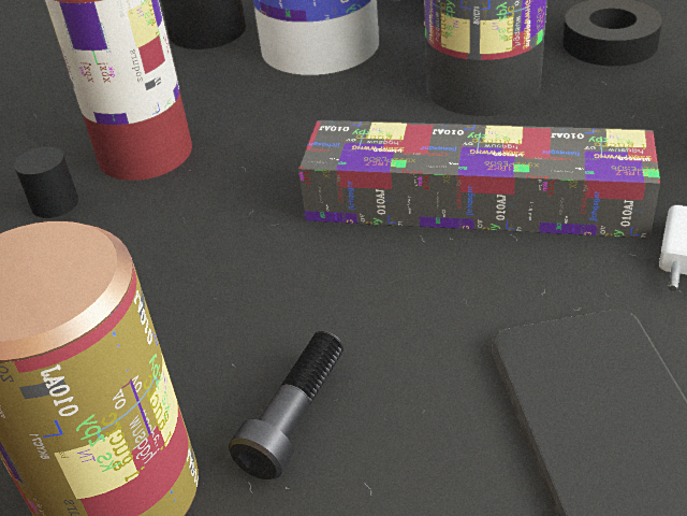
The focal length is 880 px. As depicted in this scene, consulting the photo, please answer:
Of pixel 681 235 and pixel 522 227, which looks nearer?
pixel 681 235

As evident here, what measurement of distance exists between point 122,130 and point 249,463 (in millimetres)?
239

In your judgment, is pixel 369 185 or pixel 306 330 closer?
pixel 306 330

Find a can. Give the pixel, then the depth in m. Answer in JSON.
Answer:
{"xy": [67, 372], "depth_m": 0.274}

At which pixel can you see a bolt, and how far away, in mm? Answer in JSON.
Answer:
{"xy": [286, 411], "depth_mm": 368}

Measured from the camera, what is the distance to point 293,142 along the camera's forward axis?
557mm

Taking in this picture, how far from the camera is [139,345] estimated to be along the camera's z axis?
296mm

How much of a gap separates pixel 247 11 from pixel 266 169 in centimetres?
22.6

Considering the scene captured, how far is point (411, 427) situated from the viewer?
0.38 m

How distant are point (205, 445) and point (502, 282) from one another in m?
0.17

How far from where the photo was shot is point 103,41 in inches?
18.89

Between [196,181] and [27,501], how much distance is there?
25.0 centimetres

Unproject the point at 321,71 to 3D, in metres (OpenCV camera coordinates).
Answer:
(-0.016, -0.131, 0.619)

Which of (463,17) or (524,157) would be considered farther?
(463,17)

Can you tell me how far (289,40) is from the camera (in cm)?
60.8

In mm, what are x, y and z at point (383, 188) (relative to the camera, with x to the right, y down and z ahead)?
(22, -37, 469)

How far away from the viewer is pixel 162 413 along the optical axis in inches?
12.57

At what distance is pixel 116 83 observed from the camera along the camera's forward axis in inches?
19.55

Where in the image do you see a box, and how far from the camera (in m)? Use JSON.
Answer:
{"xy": [482, 177], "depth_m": 0.453}

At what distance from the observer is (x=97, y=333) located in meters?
0.27
